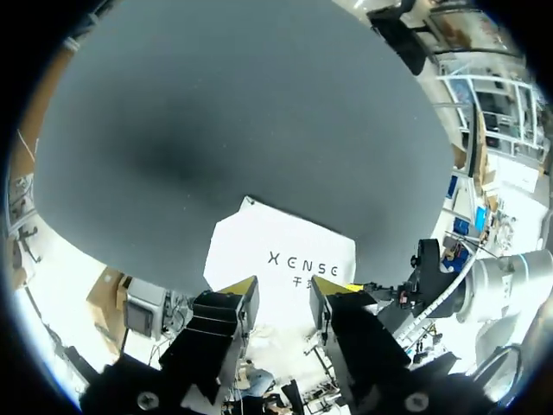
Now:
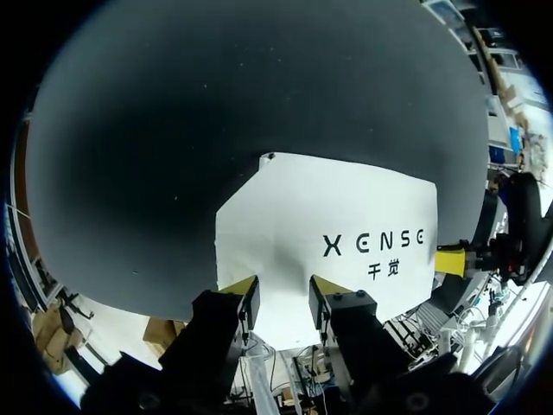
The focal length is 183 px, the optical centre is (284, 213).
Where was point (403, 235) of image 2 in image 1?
[320, 266]
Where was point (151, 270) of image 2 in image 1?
[147, 240]
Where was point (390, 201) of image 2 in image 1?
[314, 242]
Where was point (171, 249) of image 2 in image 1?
[169, 230]
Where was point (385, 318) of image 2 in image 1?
[296, 316]
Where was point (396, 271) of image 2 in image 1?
[308, 286]
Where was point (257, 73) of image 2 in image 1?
[263, 140]
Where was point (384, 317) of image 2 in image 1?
[296, 315]
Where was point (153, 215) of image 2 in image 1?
[166, 204]
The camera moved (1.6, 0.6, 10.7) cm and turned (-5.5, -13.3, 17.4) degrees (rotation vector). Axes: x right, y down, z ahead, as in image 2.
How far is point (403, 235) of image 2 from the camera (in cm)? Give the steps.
In image 1: (320, 266)
Lens distortion: too large to triangulate
Depth by eye ≈ 15.0 cm
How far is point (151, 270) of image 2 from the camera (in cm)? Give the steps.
In image 1: (147, 240)
Lens distortion: too large to triangulate
Depth by eye ≈ 16.0 cm
